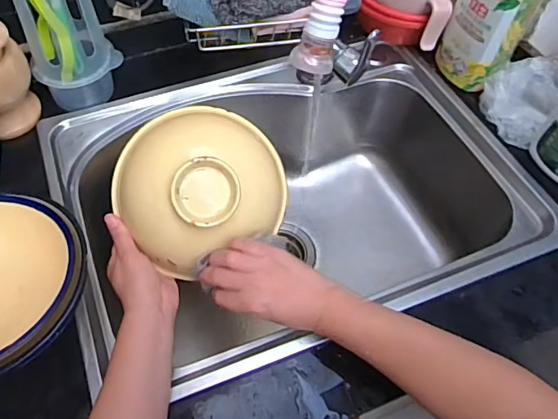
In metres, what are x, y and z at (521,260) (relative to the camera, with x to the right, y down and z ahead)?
(0.276, 0.057, 0.587)

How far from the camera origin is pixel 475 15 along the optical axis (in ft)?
2.163

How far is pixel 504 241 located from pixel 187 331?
45.3 cm

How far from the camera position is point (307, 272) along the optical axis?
1.607 ft

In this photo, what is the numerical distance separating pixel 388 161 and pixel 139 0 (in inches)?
18.75

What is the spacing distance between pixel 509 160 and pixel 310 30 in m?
0.376

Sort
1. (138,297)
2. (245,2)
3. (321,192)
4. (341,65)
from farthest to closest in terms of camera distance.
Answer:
1. (321,192)
2. (341,65)
3. (245,2)
4. (138,297)

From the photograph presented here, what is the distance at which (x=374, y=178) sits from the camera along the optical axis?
835 millimetres

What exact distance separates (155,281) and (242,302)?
94mm

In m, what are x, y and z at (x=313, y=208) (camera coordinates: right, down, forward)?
(0.054, -0.003, 0.822)

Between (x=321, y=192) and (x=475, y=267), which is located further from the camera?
(x=321, y=192)

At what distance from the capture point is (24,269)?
1.592 ft

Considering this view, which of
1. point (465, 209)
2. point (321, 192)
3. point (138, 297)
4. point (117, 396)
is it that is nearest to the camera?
point (117, 396)

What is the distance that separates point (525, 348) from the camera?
3.277 ft

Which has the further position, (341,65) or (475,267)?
(341,65)

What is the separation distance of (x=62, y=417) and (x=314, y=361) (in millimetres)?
254

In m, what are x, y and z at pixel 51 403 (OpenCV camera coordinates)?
(-0.223, 0.190, 0.462)

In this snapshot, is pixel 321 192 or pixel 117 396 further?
pixel 321 192

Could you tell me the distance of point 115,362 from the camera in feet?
1.441

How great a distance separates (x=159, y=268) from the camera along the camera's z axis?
51.4cm

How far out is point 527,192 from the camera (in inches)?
25.30

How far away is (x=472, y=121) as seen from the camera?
0.701 m

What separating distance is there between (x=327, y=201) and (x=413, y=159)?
154mm
